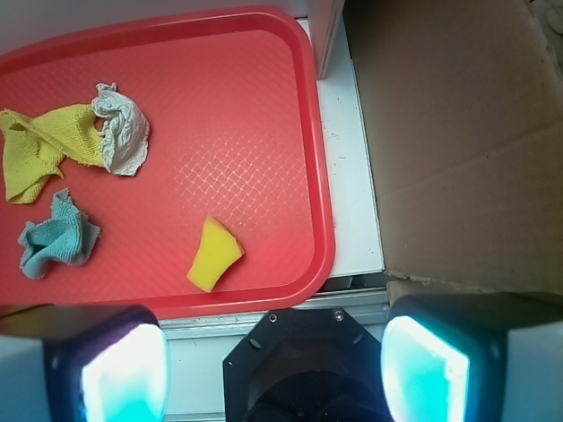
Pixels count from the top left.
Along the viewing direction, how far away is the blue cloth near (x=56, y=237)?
Looking through the camera, the blue cloth near (x=56, y=237) is about 25 cm away.
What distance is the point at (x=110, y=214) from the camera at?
From the viewpoint of this photo, the point at (x=110, y=214) is 29 cm away.
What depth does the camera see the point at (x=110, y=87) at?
Seen from the camera, the point at (x=110, y=87) lies at a depth of 29 cm.
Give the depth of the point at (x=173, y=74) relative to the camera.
The distance between the lens and the point at (x=173, y=74) is 30 cm.
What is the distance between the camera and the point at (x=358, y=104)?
The z-distance from the camera to the point at (x=358, y=104) is 31 cm.
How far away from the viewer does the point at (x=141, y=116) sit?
From the lens, the point at (x=141, y=116) is about 28 cm away.
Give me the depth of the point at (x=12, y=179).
The depth of the point at (x=12, y=179) is 28 cm.
